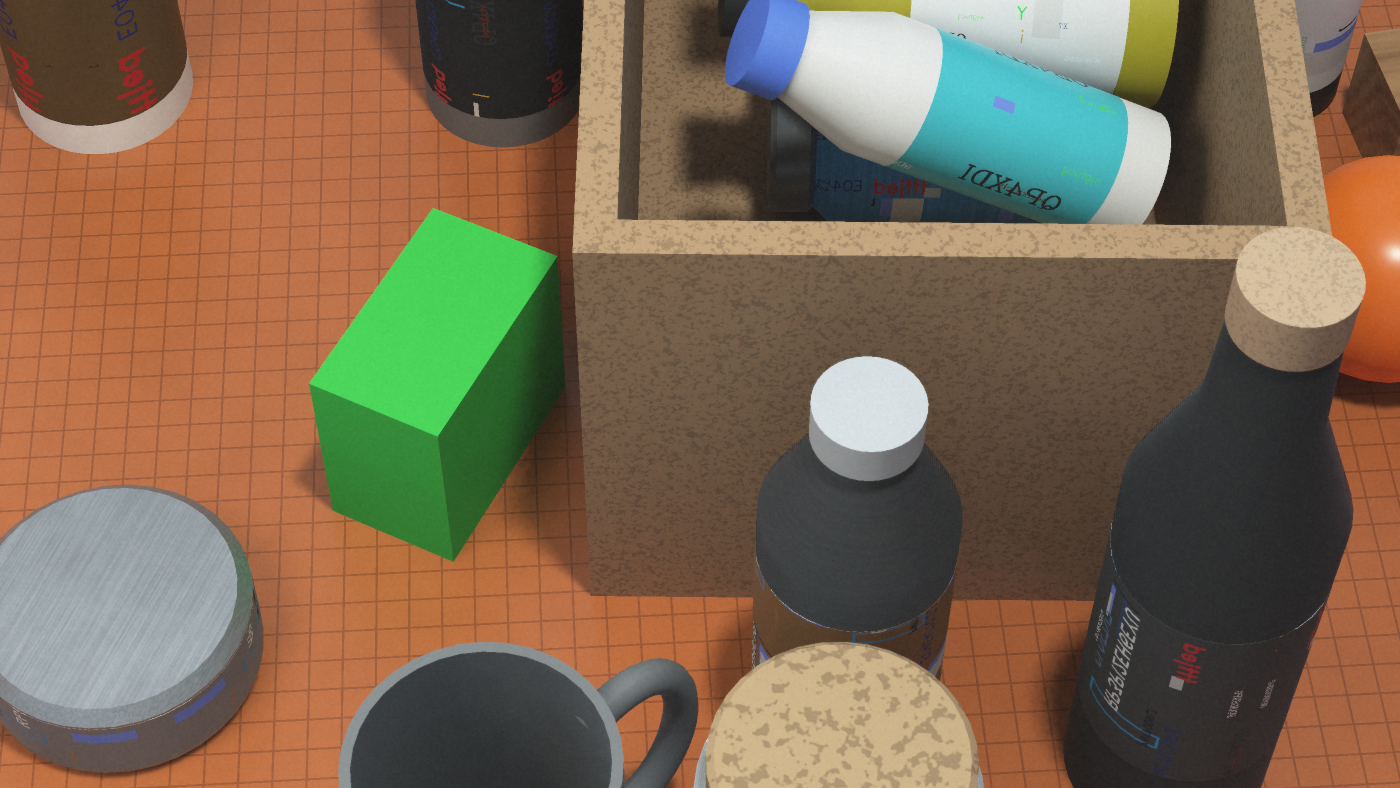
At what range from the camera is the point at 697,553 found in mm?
846

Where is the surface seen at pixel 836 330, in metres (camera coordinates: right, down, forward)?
(0.037, -0.017, 0.755)

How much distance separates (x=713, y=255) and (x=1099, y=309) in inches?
4.17

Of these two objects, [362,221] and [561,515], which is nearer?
[561,515]

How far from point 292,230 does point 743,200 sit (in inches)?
6.10

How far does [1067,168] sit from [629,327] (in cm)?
15.3

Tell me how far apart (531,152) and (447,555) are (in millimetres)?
170

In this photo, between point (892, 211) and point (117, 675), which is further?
point (892, 211)

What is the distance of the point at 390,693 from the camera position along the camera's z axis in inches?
28.58

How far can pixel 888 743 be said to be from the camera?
706 millimetres

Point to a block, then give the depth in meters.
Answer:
(440, 383), 0.830 meters

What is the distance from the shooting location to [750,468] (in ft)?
2.655

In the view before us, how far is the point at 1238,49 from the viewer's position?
806 mm

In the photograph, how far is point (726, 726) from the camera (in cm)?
70.9

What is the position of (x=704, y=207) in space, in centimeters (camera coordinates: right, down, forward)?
(0.2, -6.4, 95.5)

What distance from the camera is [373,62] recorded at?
3.275 feet

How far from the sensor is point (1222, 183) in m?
0.829

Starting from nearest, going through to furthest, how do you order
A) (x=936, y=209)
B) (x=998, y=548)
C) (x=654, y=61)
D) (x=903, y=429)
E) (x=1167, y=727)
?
(x=903, y=429) → (x=1167, y=727) → (x=998, y=548) → (x=936, y=209) → (x=654, y=61)
